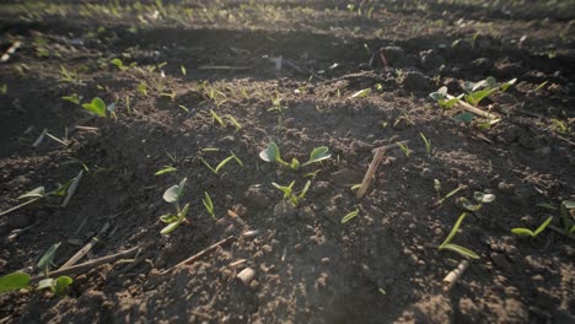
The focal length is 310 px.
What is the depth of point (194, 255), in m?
0.190
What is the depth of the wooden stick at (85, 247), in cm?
21.2
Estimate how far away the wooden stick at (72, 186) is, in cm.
25.7
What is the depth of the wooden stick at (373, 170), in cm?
22.1
